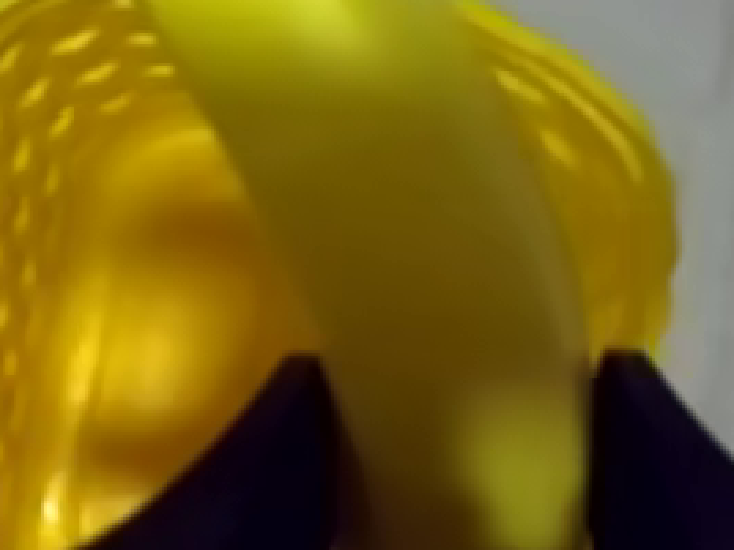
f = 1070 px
Q1. Can you see whether point (644, 220) or point (214, 173) is farther from the camera?
A1. It would be point (214, 173).

Q2. Can you see whether point (603, 143) or point (135, 225) is farther from the camera?
A2. It would be point (135, 225).

Q3. depth of point (206, 370)
In mm, please. Roughly is fine.
A3. Point (206, 370) sits about 325 millimetres away.

